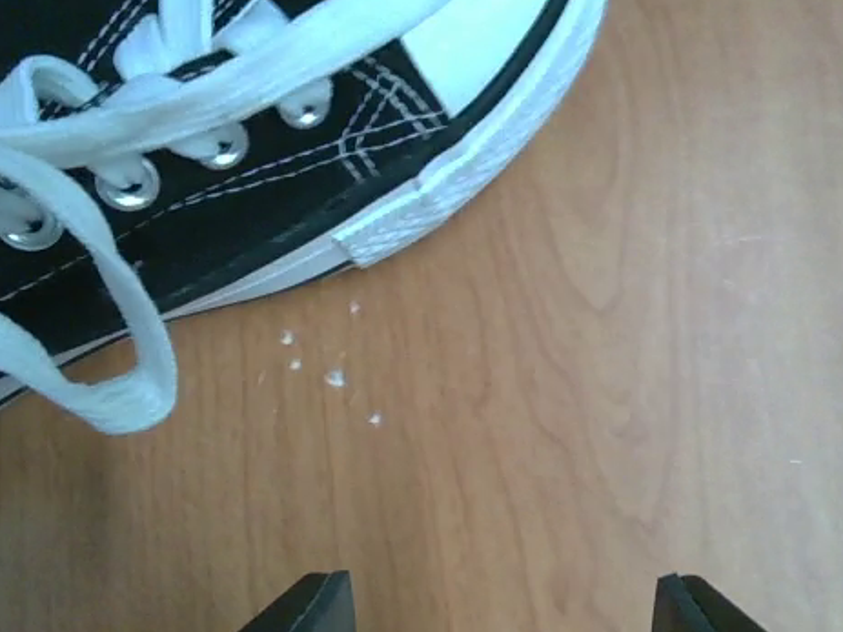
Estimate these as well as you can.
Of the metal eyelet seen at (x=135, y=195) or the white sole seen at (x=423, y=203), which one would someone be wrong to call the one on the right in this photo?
the metal eyelet

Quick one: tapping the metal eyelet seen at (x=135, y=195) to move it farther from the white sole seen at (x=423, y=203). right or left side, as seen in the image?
right

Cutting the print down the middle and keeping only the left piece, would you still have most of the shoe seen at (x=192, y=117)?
yes

